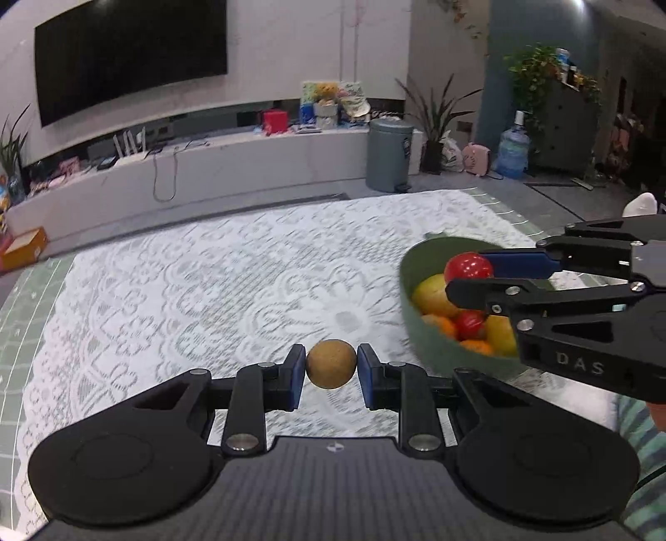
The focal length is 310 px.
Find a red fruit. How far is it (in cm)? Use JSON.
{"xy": [463, 265], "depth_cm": 17.0}
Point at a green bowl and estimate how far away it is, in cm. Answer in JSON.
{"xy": [438, 352], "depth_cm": 26.5}
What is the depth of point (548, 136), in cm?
212.4
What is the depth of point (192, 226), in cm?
55.1
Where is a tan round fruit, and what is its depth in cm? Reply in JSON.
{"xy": [331, 359], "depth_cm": 14.6}
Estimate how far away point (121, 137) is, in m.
1.38
